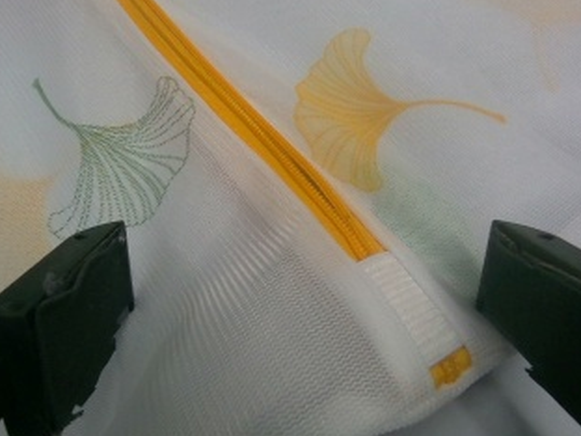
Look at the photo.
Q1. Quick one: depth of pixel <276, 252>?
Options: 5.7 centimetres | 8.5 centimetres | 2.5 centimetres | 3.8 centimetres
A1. 8.5 centimetres

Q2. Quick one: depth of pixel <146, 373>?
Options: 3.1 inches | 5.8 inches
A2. 3.1 inches

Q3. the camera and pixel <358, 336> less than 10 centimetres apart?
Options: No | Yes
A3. Yes

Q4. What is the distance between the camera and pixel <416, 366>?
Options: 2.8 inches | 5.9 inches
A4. 2.8 inches

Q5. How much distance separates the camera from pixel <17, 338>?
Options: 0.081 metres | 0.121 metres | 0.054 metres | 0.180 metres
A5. 0.054 metres

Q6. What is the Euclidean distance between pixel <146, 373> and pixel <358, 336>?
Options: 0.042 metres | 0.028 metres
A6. 0.042 metres

